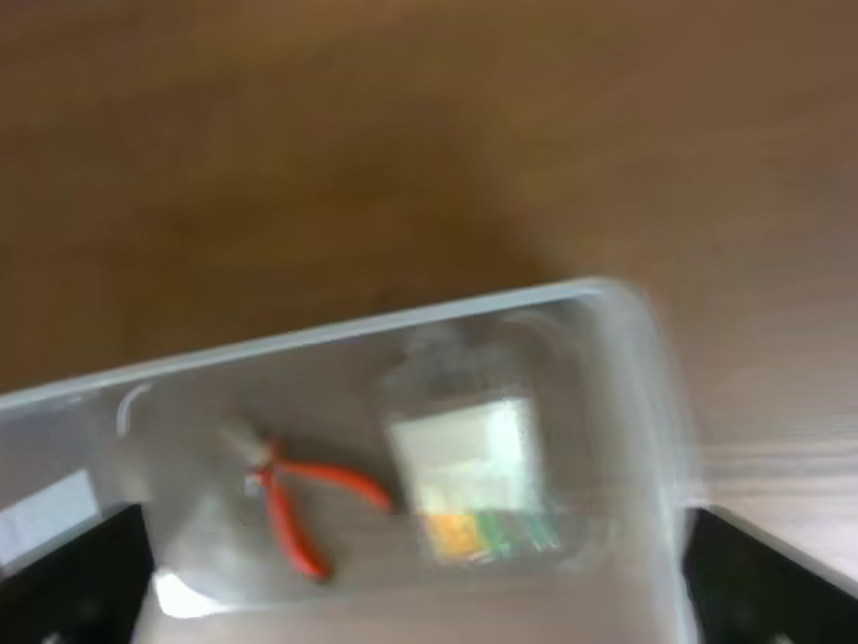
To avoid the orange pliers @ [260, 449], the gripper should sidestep right.
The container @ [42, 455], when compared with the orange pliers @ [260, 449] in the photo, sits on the left.
